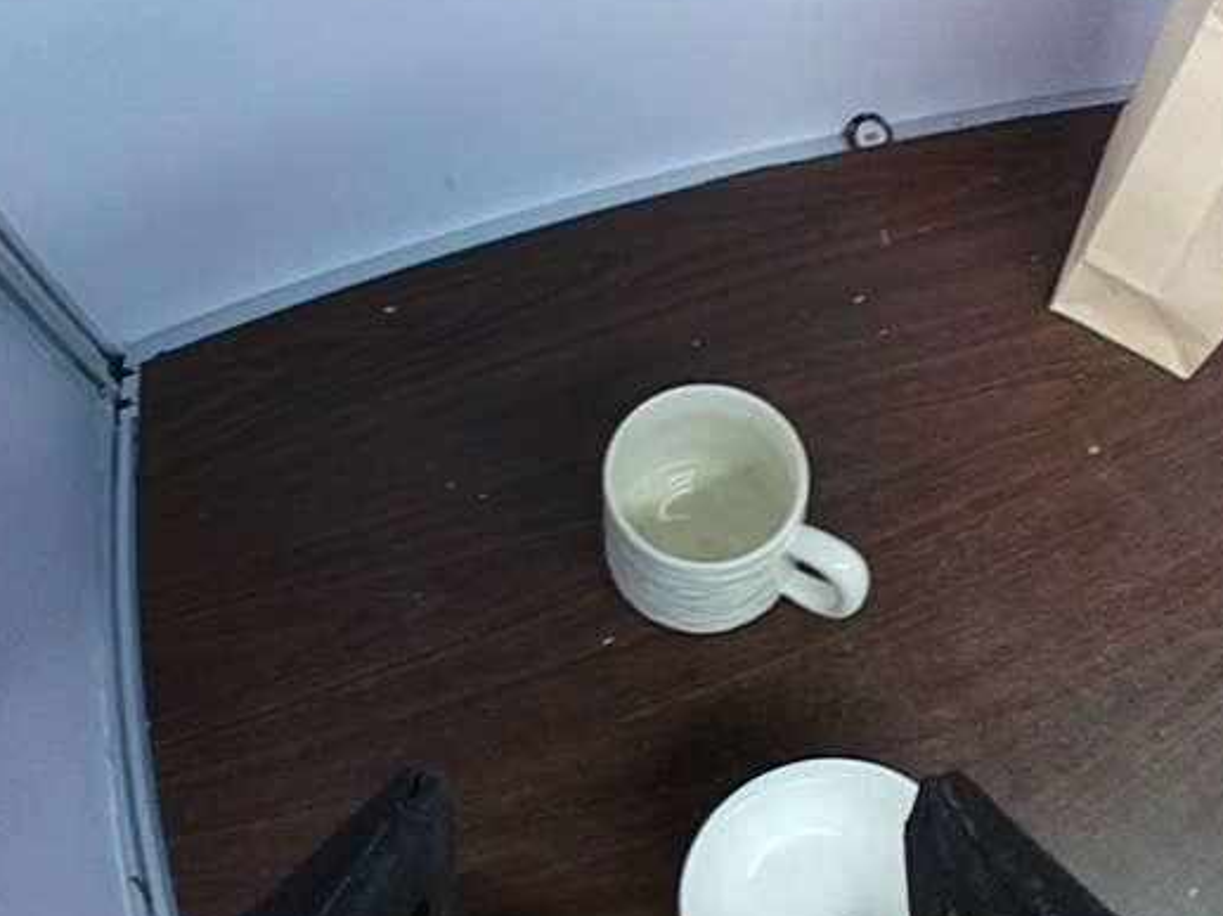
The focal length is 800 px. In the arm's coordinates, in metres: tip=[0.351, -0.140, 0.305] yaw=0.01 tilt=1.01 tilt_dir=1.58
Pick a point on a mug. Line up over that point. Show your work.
Mug: at (708, 510)
Where the gripper would land: (681, 858)
Error right in the picture ≈ 0.014 m
Error up in the picture ≈ 0.173 m
Picture right, in the arm's axes = (cos(yaw), sin(yaw)) = (cos(0.01), sin(0.01)) = (1.000, 0.010)
Picture up, in the arm's axes = (-sin(yaw), cos(yaw)) = (-0.010, 1.000)
Move = error right × picture right + error up × picture up = 0.014 × (1.000, 0.010) + 0.173 × (-0.010, 1.000) = (0.012, 0.173) m
Target = tip + move = (0.351, -0.140) + (0.012, 0.173) = (0.363, 0.033) m
Distance to move = √(0.012² + 0.173²) = 0.173 m
Already lined up (within 0.02 m)? 0.173 ≥ 0.02, so no
